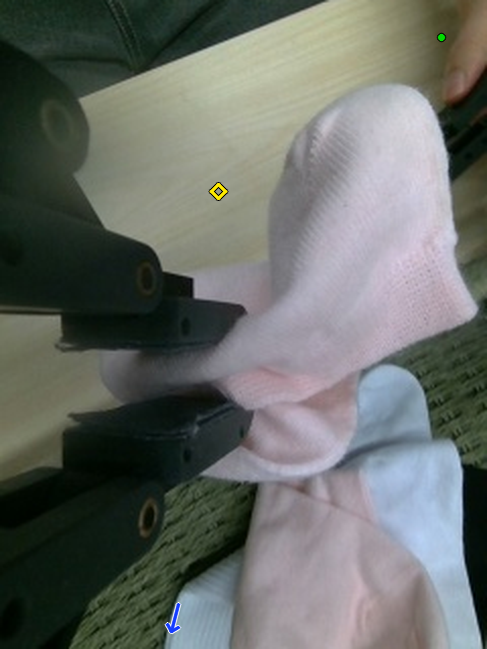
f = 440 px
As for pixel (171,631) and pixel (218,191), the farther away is pixel (218,191).
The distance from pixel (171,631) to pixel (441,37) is 414 millimetres.
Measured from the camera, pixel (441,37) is 310 millimetres away.
